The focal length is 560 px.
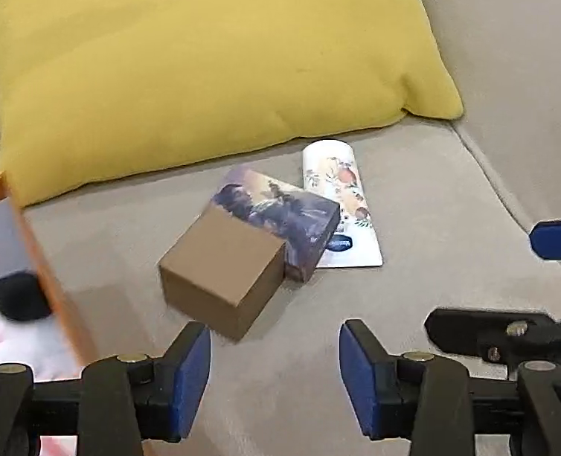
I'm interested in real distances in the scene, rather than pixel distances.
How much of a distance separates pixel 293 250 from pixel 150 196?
13.9cm

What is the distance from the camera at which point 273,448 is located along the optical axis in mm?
301

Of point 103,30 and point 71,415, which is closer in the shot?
point 71,415

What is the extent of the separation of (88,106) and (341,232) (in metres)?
0.212

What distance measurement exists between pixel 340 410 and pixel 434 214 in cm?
18.7

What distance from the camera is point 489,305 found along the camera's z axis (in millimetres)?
375

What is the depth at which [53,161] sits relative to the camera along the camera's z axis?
40.7 cm

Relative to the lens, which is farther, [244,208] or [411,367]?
[244,208]

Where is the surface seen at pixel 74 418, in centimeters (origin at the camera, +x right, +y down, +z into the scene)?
(-3.7, 3.4, 9.1)

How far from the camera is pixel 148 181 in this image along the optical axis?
448 mm

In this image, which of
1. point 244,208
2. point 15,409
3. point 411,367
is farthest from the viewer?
point 244,208

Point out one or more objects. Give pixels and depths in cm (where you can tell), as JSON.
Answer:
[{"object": "brown cardboard box", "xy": [224, 279], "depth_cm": 32.3}, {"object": "yellow cushion", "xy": [202, 18], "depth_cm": 42.0}, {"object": "white floral packet", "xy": [348, 201], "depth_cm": 40.8}, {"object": "dark illustrated box", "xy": [283, 219], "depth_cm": 37.5}, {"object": "beige sofa seat", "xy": [425, 301]}]

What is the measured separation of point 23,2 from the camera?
0.403 metres

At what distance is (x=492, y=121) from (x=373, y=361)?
425mm

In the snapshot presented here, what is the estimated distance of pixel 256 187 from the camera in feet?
1.284

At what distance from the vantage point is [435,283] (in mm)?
385

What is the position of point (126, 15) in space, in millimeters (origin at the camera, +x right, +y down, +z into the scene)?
(-122, -167, 409)

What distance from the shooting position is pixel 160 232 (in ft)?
1.345
